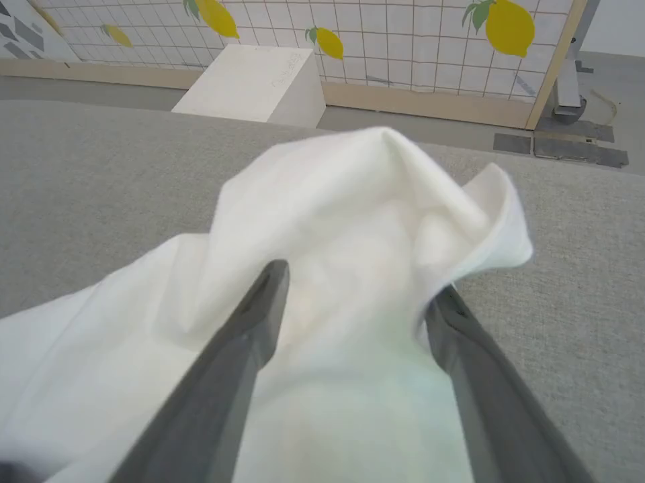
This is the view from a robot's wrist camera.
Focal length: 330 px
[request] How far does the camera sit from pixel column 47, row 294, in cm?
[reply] 20.1 cm
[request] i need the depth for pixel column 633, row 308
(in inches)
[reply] 5.6 in
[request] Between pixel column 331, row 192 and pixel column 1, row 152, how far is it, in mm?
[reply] 360 mm
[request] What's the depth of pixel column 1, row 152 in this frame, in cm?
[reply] 30.8 cm
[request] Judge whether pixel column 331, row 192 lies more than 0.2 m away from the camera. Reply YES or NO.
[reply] NO
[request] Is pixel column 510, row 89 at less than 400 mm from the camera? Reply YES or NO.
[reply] NO
